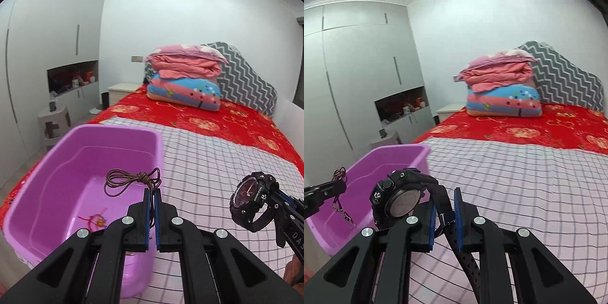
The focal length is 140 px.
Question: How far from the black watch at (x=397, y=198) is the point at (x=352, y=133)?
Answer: 1688 mm.

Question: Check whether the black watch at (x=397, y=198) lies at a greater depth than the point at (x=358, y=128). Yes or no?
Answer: No.

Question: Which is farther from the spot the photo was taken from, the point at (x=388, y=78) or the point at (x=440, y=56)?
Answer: The point at (x=440, y=56).

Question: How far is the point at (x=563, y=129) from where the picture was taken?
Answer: 789 mm.

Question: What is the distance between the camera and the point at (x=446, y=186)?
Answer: 500 mm.

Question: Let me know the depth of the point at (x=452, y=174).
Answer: 561 mm.

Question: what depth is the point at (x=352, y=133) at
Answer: 1328 mm.

